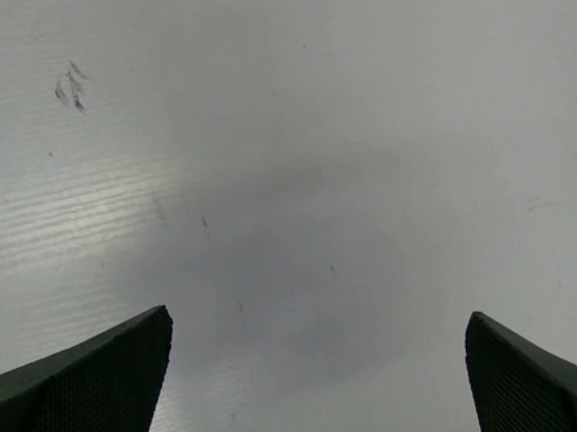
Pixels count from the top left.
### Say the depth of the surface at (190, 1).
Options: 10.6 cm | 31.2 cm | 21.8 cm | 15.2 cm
31.2 cm

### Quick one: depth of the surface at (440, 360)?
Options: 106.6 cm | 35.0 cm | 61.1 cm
35.0 cm

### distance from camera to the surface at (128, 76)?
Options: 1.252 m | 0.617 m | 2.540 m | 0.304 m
0.304 m

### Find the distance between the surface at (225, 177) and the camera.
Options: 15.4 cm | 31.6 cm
31.6 cm

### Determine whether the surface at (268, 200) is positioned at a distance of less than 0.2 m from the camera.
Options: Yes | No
No

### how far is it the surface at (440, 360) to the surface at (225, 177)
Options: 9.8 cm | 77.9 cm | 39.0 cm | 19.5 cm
19.5 cm

